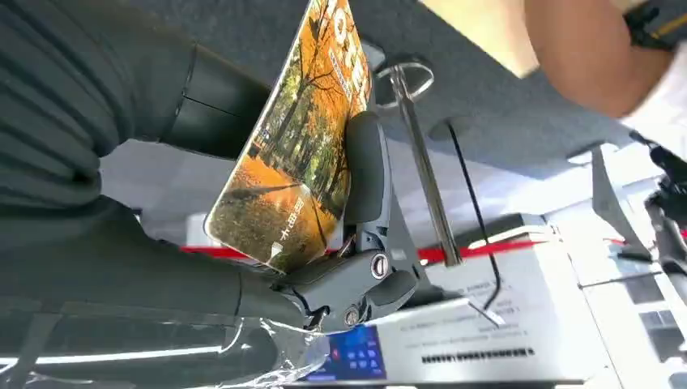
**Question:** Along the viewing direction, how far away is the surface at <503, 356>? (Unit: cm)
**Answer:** 484.4 cm from the camera.

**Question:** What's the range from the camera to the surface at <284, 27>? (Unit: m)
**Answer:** The camera is 1.315 m from the surface at <284, 27>.

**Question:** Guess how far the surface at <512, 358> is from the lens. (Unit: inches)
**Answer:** The surface at <512, 358> sits about 187.2 in away.

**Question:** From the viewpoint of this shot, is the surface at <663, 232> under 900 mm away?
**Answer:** no

